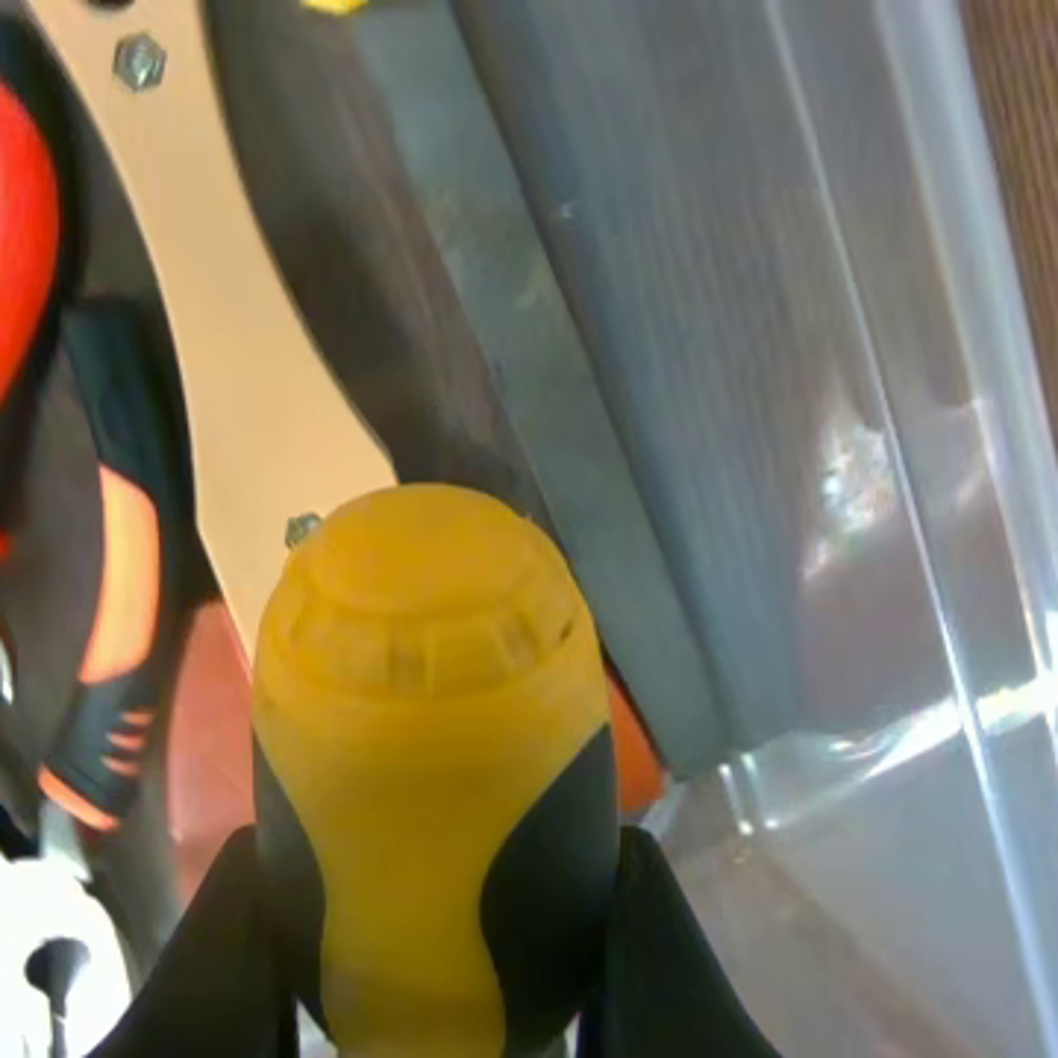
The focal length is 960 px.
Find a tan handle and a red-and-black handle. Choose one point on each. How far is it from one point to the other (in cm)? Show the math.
Tan handle: pixel (286, 454), depth: about 15.7 cm
Red-and-black handle: pixel (110, 333), depth: about 15.0 cm
Difference across the image: about 3.2 cm
Depth difference = 15.7 - 15.0 = 0.7 cm
Distance = sqrt(difference across the image^2 + depth difference^2) = sqrt(3.2^2 + 0.7^2) = 3.3 cm
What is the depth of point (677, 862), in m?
0.207
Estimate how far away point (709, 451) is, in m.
0.188
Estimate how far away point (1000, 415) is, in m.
0.195
